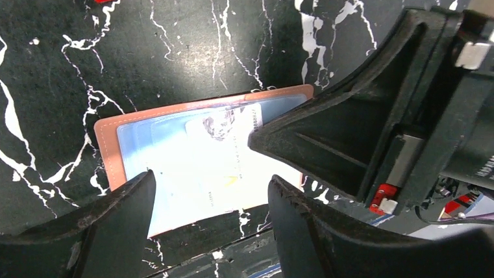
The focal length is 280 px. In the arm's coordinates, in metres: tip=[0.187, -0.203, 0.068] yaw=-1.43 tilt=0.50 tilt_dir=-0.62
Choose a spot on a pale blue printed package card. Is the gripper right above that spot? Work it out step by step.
Pale blue printed package card: at (187, 144)
Going straight down, the gripper lands at: (182, 133)
Error right in the picture ≈ 0.004 m
Error up in the picture ≈ -0.010 m
Picture right, in the arm's axes = (cos(yaw), sin(yaw)) = (cos(-1.43), sin(-1.43)) = (0.140, -0.990)
Picture up, in the arm's axes = (-sin(yaw), cos(yaw)) = (0.990, 0.140)
Move = error right × picture right + error up × picture up = 0.004 × (0.140, -0.990) + (-0.010) × (0.990, 0.140) = (-0.009, -0.005) m
Goal = tip + move = (0.187, -0.203) + (-0.009, -0.005) = (0.178, -0.208) m
Distance to move = √((-0.009)² + (-0.005)²) = 0.010 m
Lined up (within 0.02 m)? 0.010 < 0.02, so yes
